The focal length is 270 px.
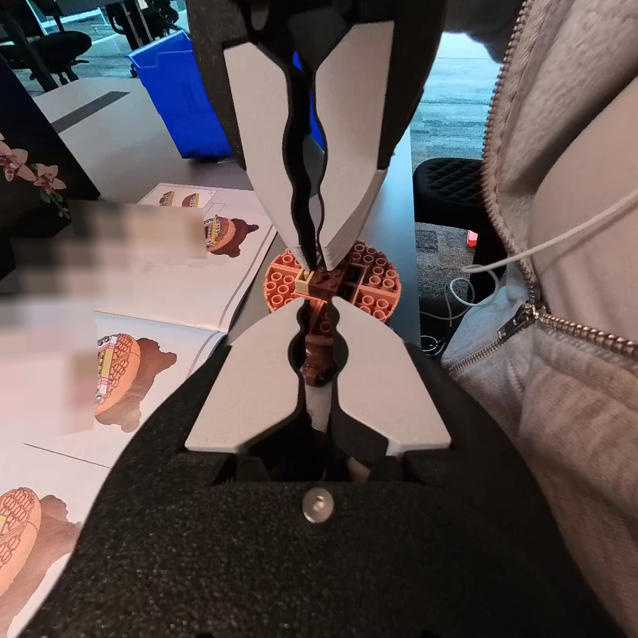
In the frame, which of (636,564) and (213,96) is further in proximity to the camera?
(213,96)

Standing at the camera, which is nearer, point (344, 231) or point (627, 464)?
point (627, 464)

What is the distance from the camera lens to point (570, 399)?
88 millimetres

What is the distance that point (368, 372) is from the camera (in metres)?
0.084

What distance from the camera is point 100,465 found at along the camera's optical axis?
152 mm

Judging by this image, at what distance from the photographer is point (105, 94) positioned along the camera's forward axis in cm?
55.5

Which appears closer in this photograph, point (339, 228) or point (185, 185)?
point (339, 228)

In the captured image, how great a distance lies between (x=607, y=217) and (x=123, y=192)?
0.427 metres

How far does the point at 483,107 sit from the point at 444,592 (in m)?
3.126

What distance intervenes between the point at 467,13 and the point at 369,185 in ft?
0.538

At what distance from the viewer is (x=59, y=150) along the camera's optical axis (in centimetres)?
27.1

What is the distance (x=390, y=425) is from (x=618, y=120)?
13.9cm

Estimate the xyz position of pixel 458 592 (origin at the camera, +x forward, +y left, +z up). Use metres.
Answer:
(0.040, -0.021, -0.041)

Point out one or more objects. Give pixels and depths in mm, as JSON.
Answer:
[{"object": "grey zip jacket", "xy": [552, 310], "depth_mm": 113}, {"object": "instruction booklet", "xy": [165, 276], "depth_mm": 240}, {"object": "lego model", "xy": [331, 286], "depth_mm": 144}]

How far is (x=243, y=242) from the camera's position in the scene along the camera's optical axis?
266 millimetres

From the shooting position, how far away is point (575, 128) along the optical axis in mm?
123

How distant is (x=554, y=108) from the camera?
0.401ft

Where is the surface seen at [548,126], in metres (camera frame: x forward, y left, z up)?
(0.126, -0.108, 0.091)
